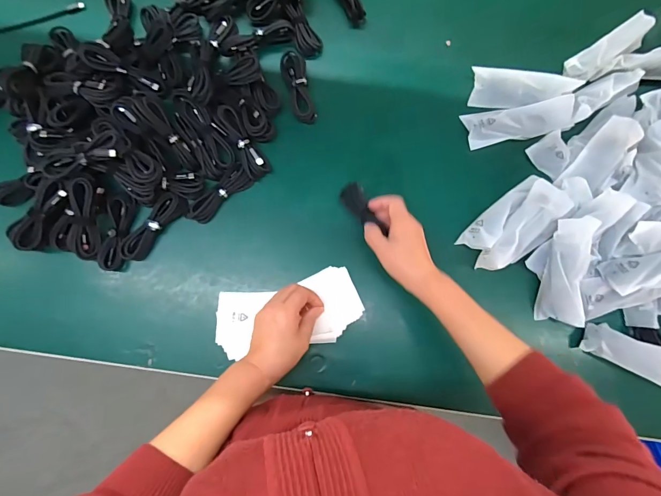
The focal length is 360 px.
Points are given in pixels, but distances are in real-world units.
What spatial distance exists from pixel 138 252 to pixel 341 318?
303 mm

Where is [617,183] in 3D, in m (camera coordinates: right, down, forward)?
(0.411, -0.092, 0.513)

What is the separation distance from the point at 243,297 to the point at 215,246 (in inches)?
3.46

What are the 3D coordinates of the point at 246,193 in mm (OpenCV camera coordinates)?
(-127, -82, 538)

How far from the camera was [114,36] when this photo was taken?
521 millimetres

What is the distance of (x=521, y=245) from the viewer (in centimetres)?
49.5

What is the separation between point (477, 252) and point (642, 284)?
0.214 meters

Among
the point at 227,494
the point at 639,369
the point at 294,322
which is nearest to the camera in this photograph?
the point at 227,494

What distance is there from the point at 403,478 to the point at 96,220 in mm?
498

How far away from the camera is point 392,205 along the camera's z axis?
0.469m

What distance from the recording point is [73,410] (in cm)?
124.2

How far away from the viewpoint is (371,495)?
199 millimetres

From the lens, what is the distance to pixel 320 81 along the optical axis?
56.2 cm

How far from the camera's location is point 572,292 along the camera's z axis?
0.495m

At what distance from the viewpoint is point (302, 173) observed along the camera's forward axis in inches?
21.23

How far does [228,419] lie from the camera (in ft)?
1.202

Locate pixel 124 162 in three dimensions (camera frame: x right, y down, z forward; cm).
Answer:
(-27.1, -11.3, 47.3)

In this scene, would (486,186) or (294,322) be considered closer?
(294,322)

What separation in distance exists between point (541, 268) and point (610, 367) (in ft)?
0.566

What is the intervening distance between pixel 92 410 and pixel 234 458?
54.24 inches

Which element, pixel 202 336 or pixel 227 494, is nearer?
pixel 227 494

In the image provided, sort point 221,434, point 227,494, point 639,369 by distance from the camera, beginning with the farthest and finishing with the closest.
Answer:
point 639,369
point 221,434
point 227,494
